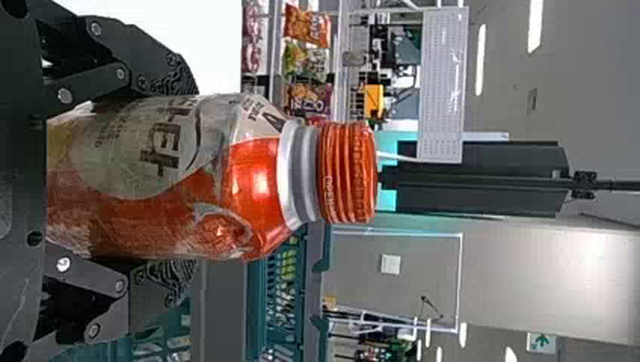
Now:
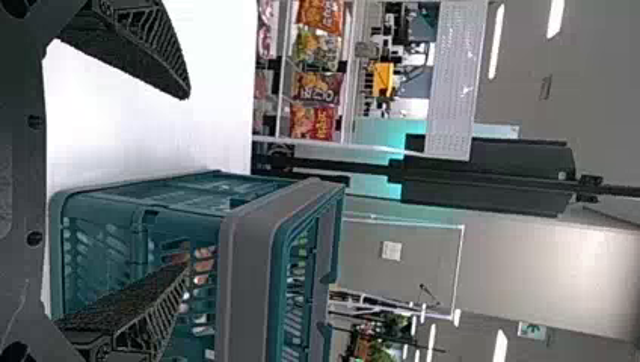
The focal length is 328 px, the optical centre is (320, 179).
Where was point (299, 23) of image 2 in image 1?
[287, 36]
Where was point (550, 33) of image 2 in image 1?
[530, 48]
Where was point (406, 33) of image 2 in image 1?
[394, 57]
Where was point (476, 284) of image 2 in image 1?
[479, 294]
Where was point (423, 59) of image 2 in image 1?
[411, 81]
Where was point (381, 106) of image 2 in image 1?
[373, 127]
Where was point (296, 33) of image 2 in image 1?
[284, 47]
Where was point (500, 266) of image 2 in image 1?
[502, 274]
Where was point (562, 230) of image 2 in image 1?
[559, 233]
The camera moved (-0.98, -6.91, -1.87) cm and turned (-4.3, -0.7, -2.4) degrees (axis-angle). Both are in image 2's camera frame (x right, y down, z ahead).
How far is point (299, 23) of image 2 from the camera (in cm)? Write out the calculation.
In image 1: (287, 36)
Lens distortion: small
With the camera's turn undone = (287, 36) rotated by (4.3, 0.7, 2.4) degrees = (297, 5)
Parallax in y = 5 - 23 = -18 px
Pixels from centre = 5 - 179 = -174 px
Depth = (focal length × move down - pixels from centre × move ahead) / parallax = (328 × (-6.91) - (-174) × (-1.87)) / (-18) = (-2266.48 - 325.38) / (-18) = -2591.86 / (-18) = 144.0 cm
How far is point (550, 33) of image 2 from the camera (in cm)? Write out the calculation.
In image 1: (530, 48)
Lens distortion: small
With the camera's turn undone = (530, 48) rotated by (4.3, 0.7, 2.4) degrees = (549, 27)
Parallax in y = 27 - 33 = -6 px, too small to triangulate
Depth ≈ 369.6 cm
